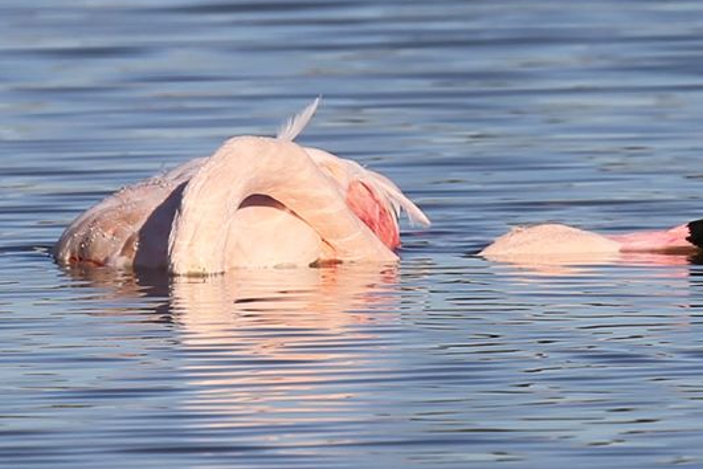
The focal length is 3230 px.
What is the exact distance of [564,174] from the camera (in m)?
15.0

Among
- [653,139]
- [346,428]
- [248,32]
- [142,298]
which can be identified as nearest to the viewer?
[346,428]

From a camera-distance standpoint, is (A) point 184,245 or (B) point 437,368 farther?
(A) point 184,245

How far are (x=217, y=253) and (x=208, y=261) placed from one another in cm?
5

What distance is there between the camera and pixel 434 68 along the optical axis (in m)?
18.5

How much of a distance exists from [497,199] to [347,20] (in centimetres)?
597

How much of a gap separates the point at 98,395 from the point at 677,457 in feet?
6.53

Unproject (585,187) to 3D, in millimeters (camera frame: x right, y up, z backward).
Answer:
(1062, 213, -14647)

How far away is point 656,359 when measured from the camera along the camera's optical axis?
1036cm

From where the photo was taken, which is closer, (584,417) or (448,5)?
(584,417)

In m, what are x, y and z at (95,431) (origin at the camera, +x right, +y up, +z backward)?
(-0.74, -0.57, -9.41)

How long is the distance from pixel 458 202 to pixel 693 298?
2.97m

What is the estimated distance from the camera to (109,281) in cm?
1266

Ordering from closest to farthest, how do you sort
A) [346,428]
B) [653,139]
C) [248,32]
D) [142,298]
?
1. [346,428]
2. [142,298]
3. [653,139]
4. [248,32]

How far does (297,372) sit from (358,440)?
1105 mm

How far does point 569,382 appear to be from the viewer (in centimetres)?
999

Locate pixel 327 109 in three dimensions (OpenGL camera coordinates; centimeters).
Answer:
(-13, 67, -1722)

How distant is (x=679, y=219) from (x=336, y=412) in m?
4.62

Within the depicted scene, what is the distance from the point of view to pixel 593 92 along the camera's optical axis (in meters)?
17.3

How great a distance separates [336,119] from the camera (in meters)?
16.9

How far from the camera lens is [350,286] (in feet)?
40.4

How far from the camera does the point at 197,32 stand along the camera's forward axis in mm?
19958

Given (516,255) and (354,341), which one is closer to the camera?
(354,341)
